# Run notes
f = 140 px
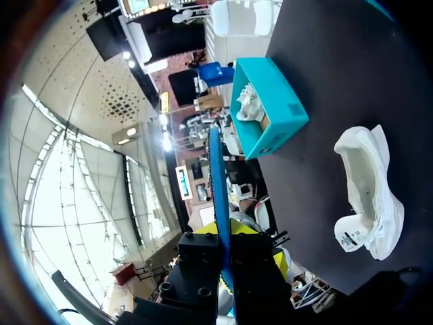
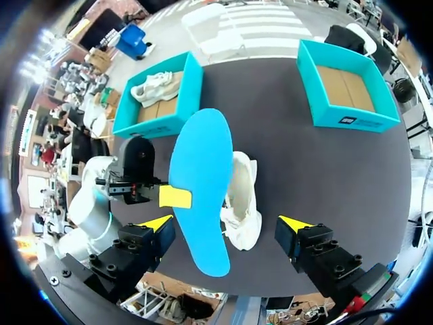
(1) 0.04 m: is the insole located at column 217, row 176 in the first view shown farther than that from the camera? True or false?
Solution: True.
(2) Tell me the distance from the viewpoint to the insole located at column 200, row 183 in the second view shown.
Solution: Close to 0.17 m.
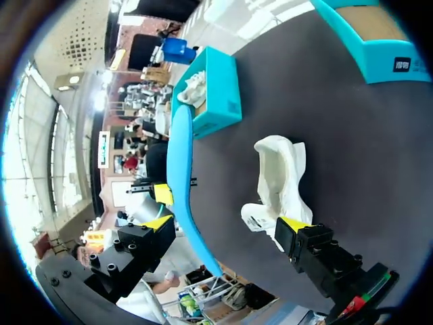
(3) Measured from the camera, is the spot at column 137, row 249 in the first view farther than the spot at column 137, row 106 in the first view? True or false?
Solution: False.
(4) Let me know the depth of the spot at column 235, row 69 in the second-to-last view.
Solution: Approximately 0.49 m.
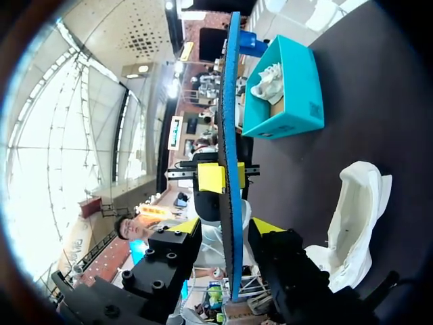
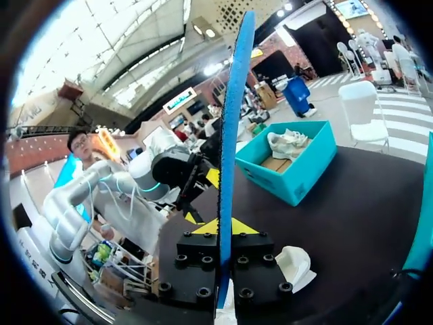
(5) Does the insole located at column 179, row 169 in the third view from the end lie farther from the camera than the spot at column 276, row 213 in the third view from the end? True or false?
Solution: False.
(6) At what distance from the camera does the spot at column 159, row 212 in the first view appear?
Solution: Depth: 6.44 m.
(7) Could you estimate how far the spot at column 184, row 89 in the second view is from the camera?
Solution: 0.39 m or so.
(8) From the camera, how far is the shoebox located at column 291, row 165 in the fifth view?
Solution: Roughly 0.36 m.
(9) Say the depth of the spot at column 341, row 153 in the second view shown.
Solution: The spot at column 341, row 153 in the second view shown sits about 0.36 m away.
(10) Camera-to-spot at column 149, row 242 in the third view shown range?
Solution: Close to 0.07 m.
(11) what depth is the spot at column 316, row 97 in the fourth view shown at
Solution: I'd estimate 0.30 m.
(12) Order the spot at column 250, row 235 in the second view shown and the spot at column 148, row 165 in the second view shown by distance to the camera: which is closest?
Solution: Pretty sure it's the spot at column 148, row 165 in the second view shown.
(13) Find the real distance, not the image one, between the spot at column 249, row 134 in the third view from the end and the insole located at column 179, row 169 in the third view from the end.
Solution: 0.34 m
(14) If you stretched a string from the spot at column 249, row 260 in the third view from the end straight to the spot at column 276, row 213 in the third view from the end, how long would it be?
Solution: That's roughly 0.30 m.
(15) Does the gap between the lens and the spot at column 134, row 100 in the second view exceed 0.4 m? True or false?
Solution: True.
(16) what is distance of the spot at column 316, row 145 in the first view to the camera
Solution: That's 0.36 m.
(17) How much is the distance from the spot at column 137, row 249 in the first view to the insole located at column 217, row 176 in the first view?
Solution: Straight line: 6.56 m.
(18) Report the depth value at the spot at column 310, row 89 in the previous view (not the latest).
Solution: Estimated at 0.30 m.
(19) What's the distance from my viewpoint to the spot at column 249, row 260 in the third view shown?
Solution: Around 0.46 m.
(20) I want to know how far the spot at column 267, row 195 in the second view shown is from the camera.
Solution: Estimated at 0.42 m.
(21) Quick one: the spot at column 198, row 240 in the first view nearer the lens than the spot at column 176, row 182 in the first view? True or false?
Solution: True.
